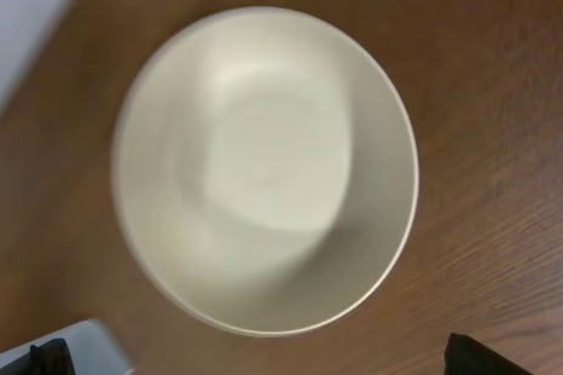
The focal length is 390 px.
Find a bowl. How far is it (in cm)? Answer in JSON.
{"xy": [267, 168], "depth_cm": 28.5}
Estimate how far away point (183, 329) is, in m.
0.339
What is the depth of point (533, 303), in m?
0.236
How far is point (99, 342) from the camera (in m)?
0.375
